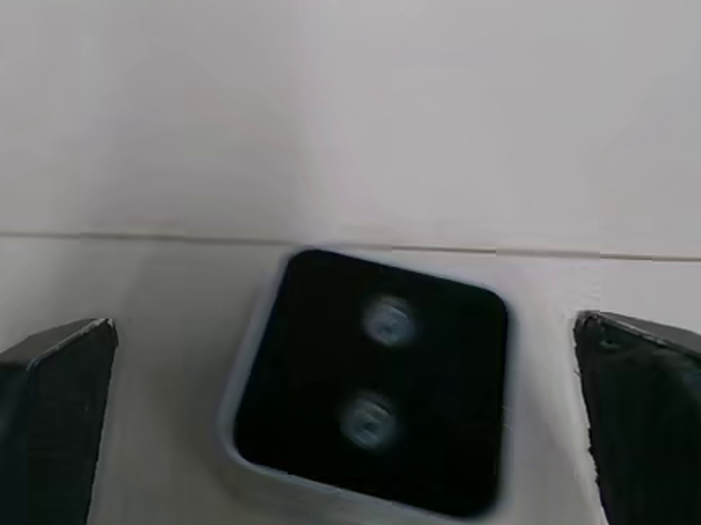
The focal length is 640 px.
need distance the spot at pixel (x=213, y=195) to the spot at pixel (x=430, y=244)
Measure in centimeters. Answer: ~5.0 cm.
The spot at pixel (x=274, y=338) or the spot at pixel (x=213, y=195): which one is farther away from the camera? Answer: The spot at pixel (x=213, y=195).
checking depth order, the spot at pixel (x=280, y=111) or the spot at pixel (x=519, y=436) nearer the camera? Answer: The spot at pixel (x=519, y=436).
From where the camera stands, is the spot at pixel (x=679, y=501) or the spot at pixel (x=430, y=244) closer? Answer: The spot at pixel (x=679, y=501).
How far away from the viewer does the spot at pixel (x=646, y=426) sit? Measure in centimeters. Answer: ~8.0 cm.
For the log: distance between the spot at pixel (x=679, y=501) and the spot at pixel (x=280, y=111)? Measure in centimeters. Answer: ~12.6 cm.
